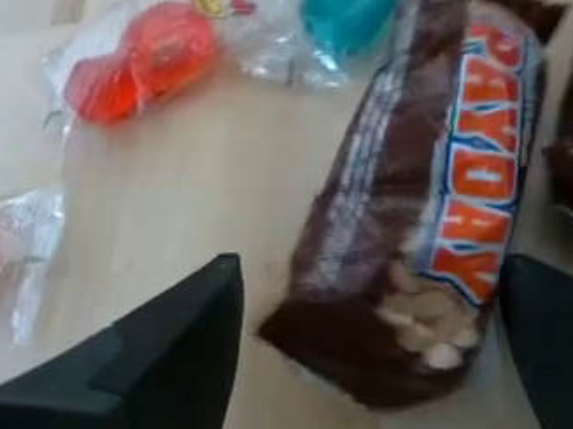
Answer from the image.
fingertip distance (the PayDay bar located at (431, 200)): 0.7 inches.
